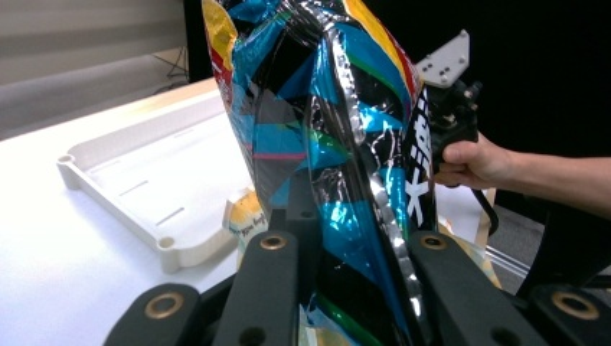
Please give distance of the spot at (68,84) from the spot at (65,211). I need it in inches.
64.6 inches
How far back from the lens is the spot at (65,211) in inches?
12.7 inches
i need the depth for the chip bag at (332,144)
I need it in inches.
3.4 inches
If you stretched a string from the spot at (578,193) straight to the chip bag at (332,144), how long would it be in inches?
16.7 inches
